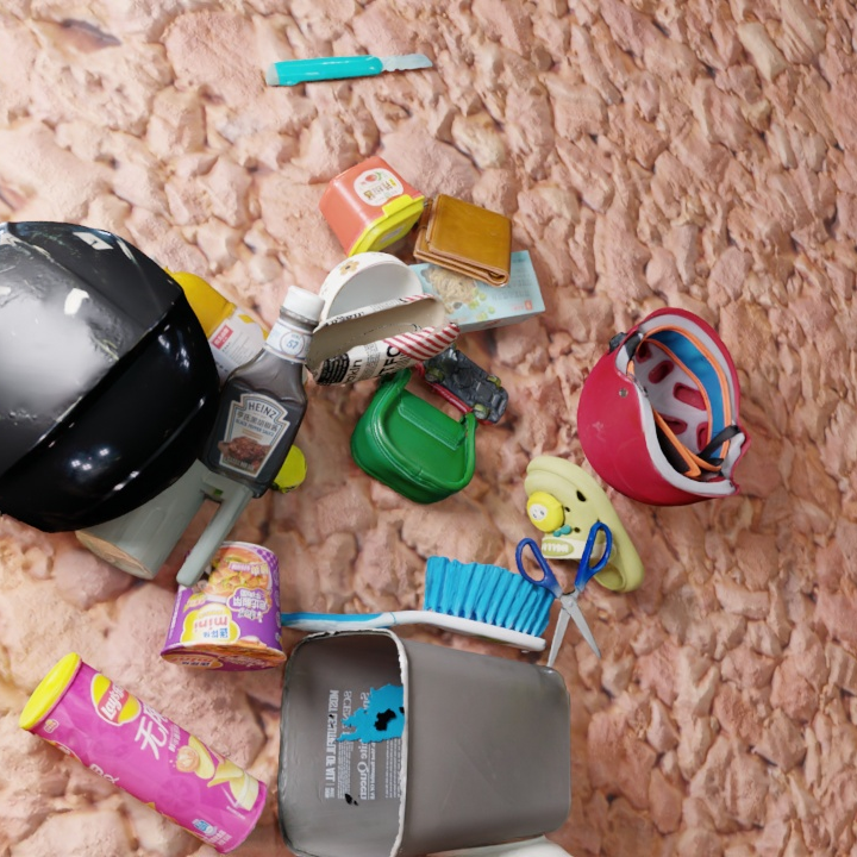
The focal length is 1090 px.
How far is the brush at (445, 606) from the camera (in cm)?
111.4
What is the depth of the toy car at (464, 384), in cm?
119.2
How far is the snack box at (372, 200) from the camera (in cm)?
116.1
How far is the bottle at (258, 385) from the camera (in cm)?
100.6
